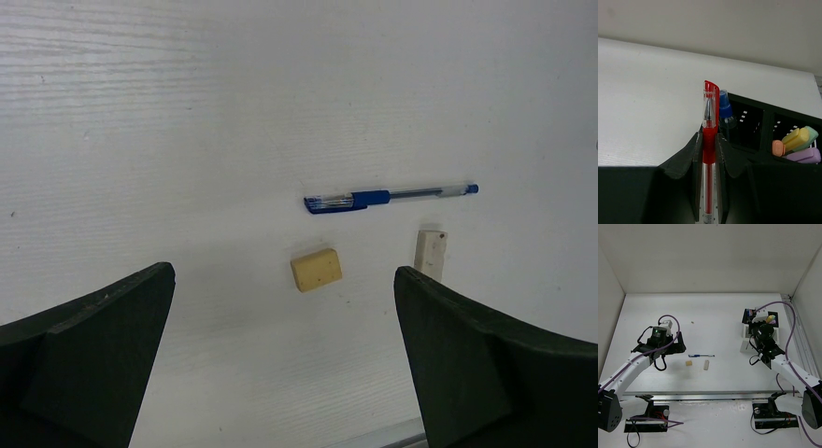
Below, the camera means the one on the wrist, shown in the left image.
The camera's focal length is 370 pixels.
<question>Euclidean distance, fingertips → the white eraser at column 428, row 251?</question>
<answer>17.1 centimeters away.</answer>
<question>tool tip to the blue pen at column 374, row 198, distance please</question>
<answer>approx 13.6 centimeters</answer>
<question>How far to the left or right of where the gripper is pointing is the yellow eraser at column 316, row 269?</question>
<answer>Should be 2.0 centimeters to the right.</answer>
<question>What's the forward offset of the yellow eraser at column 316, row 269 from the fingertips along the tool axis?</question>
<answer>It's 5.8 centimeters.</answer>
